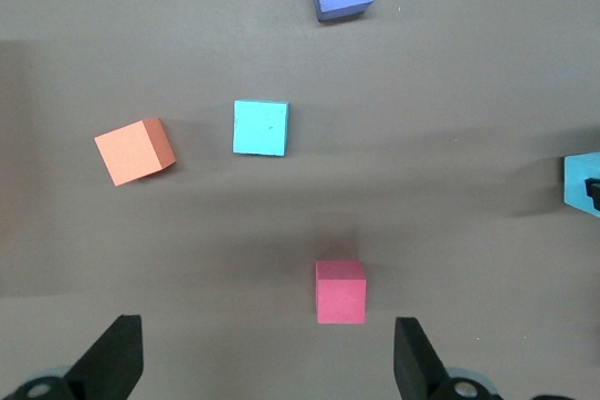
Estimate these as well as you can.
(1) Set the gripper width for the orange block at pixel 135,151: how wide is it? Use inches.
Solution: 3.0 inches.
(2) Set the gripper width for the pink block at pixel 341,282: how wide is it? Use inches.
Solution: 2.3 inches.
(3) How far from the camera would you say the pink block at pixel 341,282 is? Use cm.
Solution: 51.8 centimeters.
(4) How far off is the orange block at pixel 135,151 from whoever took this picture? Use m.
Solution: 0.483 meters.
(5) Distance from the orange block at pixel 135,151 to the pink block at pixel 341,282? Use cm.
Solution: 28.6 centimeters.
